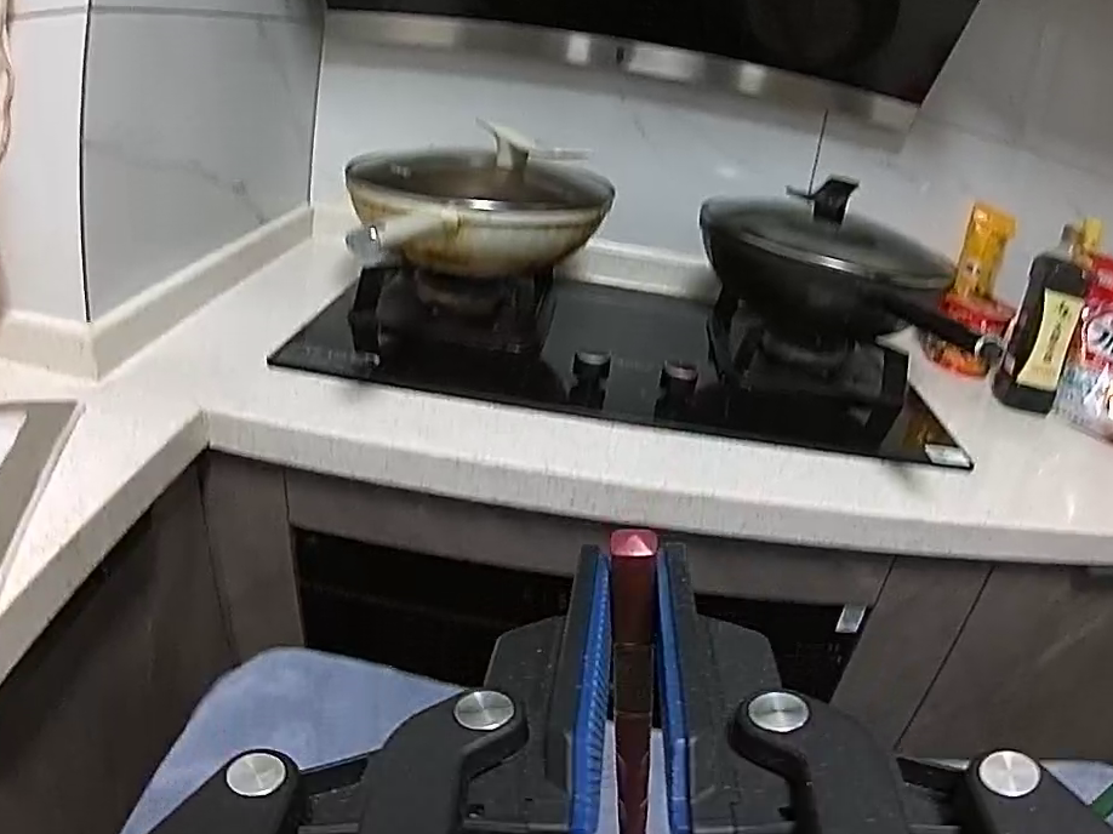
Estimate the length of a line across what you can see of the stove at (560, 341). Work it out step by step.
Actual size ≈ 72.1 cm
Edge pixels: (325, 308), (915, 391)
Size in pixels = √((915 - 325)² + (391 - 308)²) = 596 px
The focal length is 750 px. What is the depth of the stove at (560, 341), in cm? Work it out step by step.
Depth = focal length × actual size / size in pixels = 750 × 72.1 / 596 = 90.7 cm
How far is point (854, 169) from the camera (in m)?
1.110
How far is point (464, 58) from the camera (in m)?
1.040
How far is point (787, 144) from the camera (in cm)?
109.7
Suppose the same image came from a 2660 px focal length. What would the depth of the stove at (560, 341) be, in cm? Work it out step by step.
Depth = focal length × actual size / size in pixels = 2660 × 72.1 / 596 = 321.8 cm
